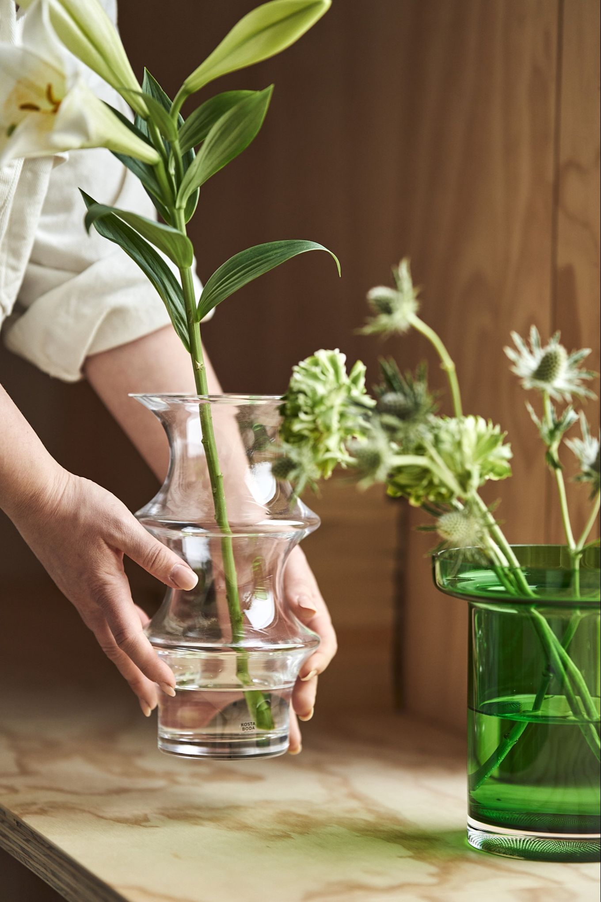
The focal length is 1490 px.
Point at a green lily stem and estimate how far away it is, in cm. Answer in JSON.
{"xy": [217, 494], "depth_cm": 115.9}
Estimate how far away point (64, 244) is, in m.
1.53
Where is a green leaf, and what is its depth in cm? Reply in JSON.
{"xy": [145, 265], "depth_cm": 115.1}
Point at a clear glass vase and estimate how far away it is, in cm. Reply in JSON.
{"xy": [233, 581], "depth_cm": 117.6}
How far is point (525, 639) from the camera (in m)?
1.09
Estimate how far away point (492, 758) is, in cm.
110.3
